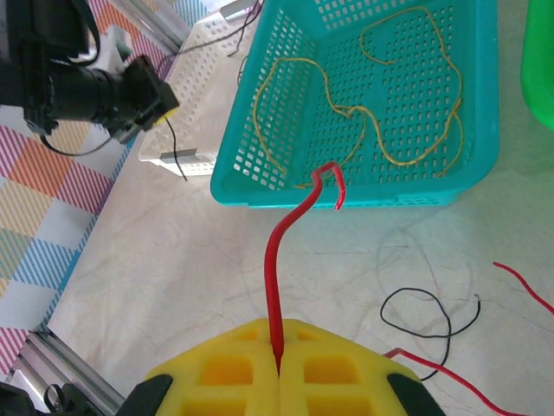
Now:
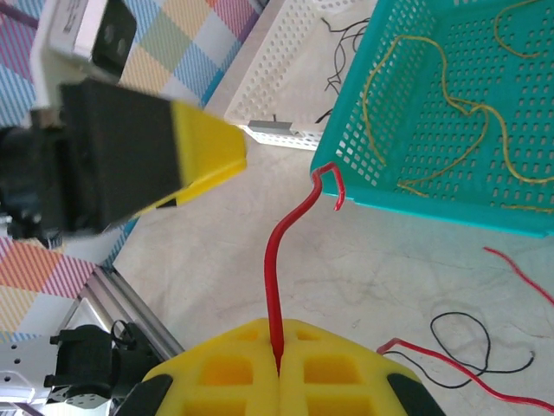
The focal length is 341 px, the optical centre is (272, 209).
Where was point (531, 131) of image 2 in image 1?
[400, 122]
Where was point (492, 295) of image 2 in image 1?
[391, 271]
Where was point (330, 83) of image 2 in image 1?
hidden
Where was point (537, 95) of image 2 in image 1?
[400, 93]
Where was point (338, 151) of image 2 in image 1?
[235, 165]
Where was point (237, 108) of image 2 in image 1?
[151, 145]
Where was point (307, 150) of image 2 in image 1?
hidden
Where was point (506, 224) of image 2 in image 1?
[367, 196]
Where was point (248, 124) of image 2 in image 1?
[159, 157]
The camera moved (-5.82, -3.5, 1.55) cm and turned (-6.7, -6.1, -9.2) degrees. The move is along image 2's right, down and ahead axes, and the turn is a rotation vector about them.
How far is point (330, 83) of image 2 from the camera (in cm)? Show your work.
Match in image 1: hidden, so can't triangulate
Estimated depth ≈ 53.4 cm
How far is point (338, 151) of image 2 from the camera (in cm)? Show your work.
Match in image 1: (235, 165)
Lens distortion: small
Corrected for the turn = (235, 165) rotated by (6.7, 6.1, 9.2) degrees = (282, 122)
Shift in x = 282 − 338 = -56 px
Pixels from centre = 282 − 272 = 10 px
Depth = (focal length × move right − pixels from centre × move ahead) / shift = (341 × (-5.82) − 10 × 1.55) / (-56) = (-1984.62 − 15.5) / (-56) = -2000.12 / (-56) = 35.7 cm
